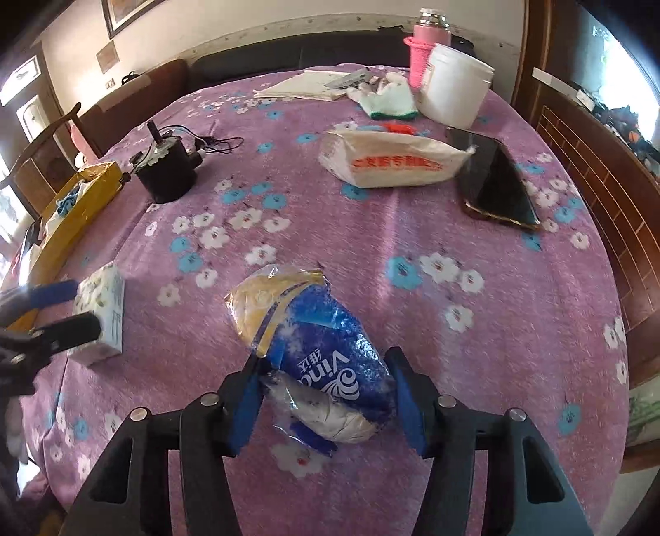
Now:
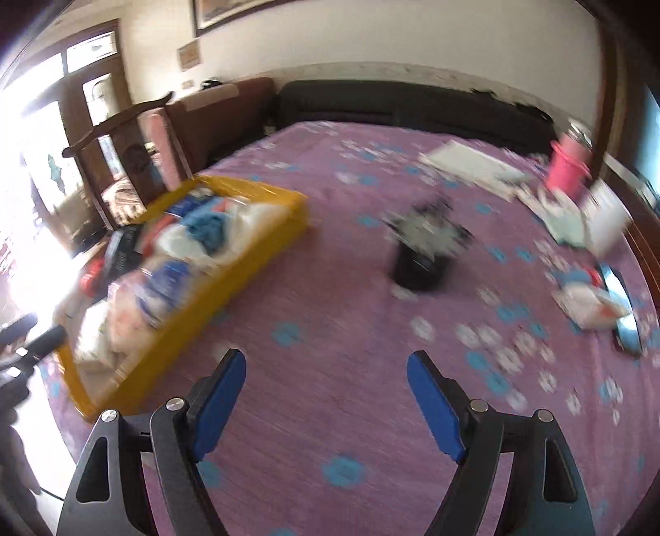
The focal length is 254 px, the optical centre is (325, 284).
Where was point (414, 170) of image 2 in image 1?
[237, 106]
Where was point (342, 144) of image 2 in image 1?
[197, 105]
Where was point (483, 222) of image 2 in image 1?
[271, 125]
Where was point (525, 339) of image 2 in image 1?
[248, 214]
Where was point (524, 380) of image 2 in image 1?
[223, 255]
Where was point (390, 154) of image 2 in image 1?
[230, 100]
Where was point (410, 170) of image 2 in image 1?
[232, 108]
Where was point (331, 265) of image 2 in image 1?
[122, 205]
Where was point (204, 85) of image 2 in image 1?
[123, 81]
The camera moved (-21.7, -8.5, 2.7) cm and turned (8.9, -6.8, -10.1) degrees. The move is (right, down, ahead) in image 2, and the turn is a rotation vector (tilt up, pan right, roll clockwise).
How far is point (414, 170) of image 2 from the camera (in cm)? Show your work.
In image 1: (237, 106)
Lens distortion: too large to triangulate
Estimated depth ≈ 39.6 cm
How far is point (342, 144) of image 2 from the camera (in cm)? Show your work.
In image 1: (197, 105)
Lens distortion: too large to triangulate
Estimated depth ≈ 50.5 cm
